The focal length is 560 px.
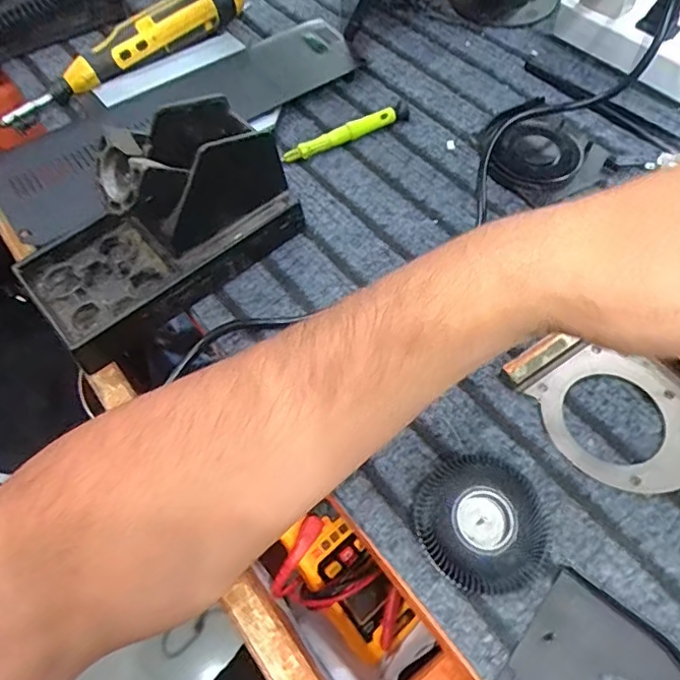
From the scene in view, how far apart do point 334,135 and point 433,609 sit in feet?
1.003

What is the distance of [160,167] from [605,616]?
29.0 centimetres

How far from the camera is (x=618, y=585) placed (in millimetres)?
254

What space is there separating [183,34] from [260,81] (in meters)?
0.097

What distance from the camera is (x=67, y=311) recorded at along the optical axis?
324 mm

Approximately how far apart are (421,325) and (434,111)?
28.9cm

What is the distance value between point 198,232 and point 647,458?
0.866 feet

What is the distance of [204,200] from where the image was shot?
0.310m

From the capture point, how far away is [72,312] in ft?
1.060

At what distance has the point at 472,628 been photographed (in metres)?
0.246

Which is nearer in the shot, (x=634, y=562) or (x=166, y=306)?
(x=634, y=562)

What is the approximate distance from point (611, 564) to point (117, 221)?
1.068 ft

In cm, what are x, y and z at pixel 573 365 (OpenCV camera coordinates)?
(12.6, 1.4, 30.8)

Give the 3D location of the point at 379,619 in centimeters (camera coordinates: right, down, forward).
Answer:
(2.5, 17.5, 36.0)

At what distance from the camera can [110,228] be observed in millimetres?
345

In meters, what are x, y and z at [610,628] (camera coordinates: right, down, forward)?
(0.114, 0.122, 0.244)

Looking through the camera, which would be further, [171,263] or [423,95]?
[423,95]

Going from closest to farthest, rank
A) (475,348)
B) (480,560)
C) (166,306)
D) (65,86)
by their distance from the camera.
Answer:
(475,348), (480,560), (166,306), (65,86)

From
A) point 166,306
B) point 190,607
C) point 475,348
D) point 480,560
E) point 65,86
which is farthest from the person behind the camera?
point 65,86

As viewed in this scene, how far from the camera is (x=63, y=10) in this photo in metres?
0.482

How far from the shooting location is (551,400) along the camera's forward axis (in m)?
0.298

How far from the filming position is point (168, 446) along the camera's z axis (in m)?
0.210

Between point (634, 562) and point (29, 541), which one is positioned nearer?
point (29, 541)
